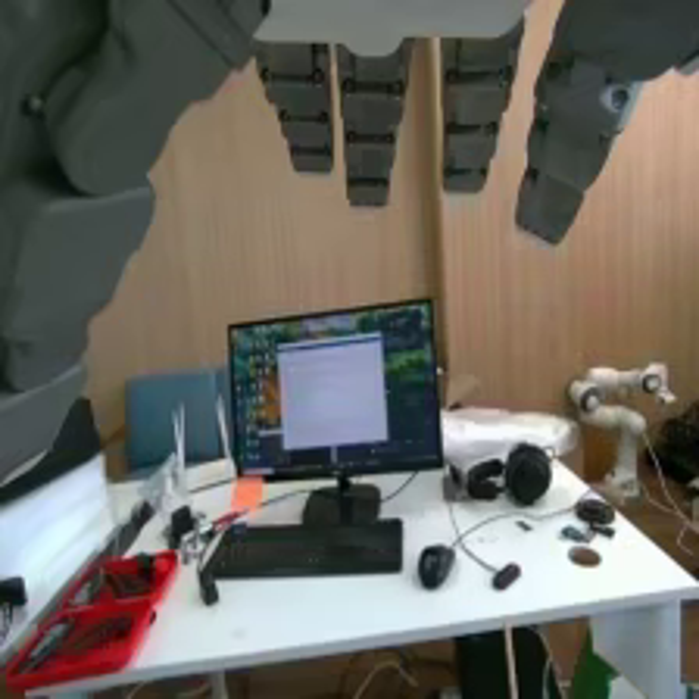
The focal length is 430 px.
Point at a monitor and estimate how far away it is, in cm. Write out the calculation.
Position in the image: (335, 394)
Opposite edges: (236, 426), (437, 403)
Size in pixels = sqrt((437 - 236)^2 + (426 - 403)^2) = 202 px
Real size ≈ 53.1 cm
Depth = focal length * real size / size in pixels = 430 * 53.1 / 202 = 113.0 cm
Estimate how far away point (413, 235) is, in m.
2.838
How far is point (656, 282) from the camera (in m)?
2.797
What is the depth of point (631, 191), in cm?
273.5
